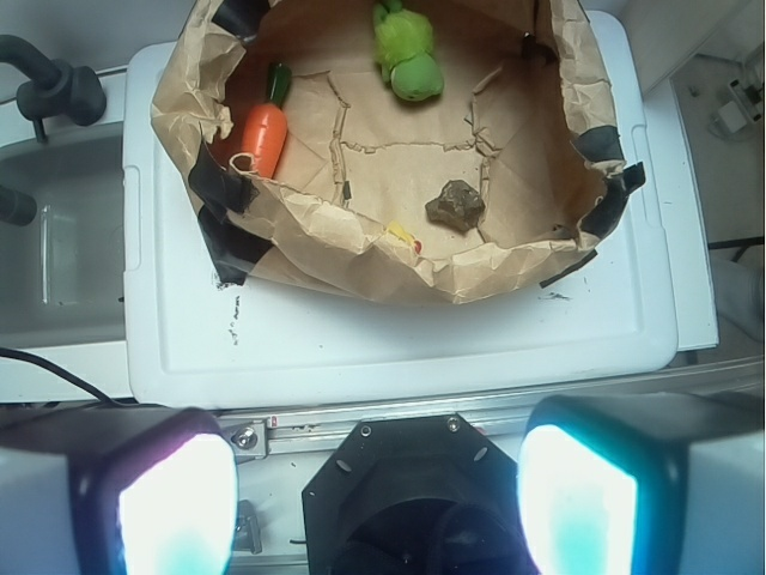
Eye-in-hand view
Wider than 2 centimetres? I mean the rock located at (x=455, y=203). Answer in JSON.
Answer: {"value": true}
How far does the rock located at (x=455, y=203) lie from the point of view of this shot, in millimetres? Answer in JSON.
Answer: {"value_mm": 287}
